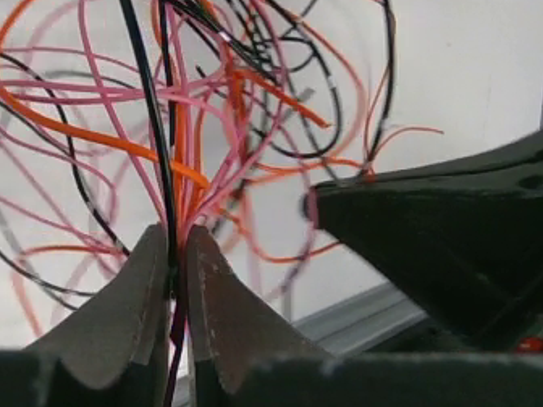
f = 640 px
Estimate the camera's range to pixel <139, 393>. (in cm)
7.4 cm or so.
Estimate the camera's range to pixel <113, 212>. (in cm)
29.8 cm or so.
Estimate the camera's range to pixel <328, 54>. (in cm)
40.5 cm or so.
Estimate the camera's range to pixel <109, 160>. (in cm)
29.0 cm or so.
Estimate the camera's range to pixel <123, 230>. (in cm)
30.4 cm or so.
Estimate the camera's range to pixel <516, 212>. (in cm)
23.2 cm or so.
